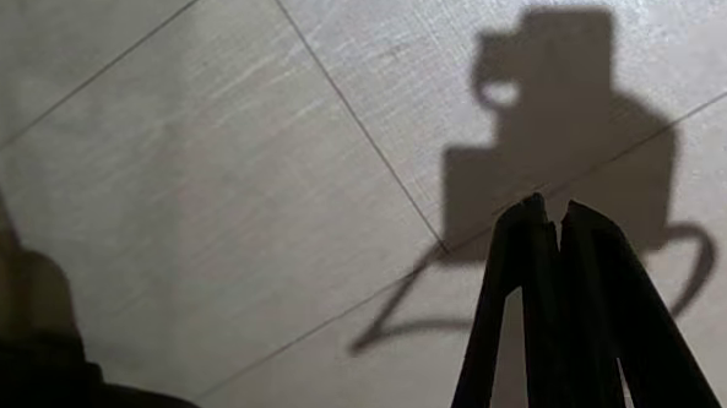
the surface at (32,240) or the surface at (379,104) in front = surface at (379,104)
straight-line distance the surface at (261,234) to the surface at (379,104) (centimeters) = 11.1
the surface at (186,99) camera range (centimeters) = 48.6
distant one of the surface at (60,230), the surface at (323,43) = surface at (60,230)
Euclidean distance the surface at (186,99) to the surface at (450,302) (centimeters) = 19.5
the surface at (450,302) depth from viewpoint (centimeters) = 48.5
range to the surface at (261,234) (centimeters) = 50.1
